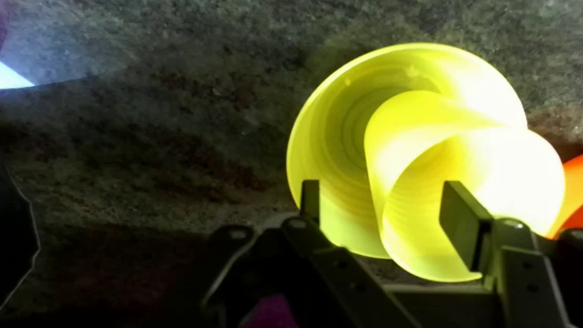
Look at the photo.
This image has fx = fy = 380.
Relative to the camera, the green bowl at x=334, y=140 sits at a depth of 231 mm.
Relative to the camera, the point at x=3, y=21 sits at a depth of 211 mm.
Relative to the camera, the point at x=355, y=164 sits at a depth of 239 mm.
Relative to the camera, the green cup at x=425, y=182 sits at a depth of 219 mm.
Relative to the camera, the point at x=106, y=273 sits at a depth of 290 mm.
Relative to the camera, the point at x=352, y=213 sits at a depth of 229 mm.
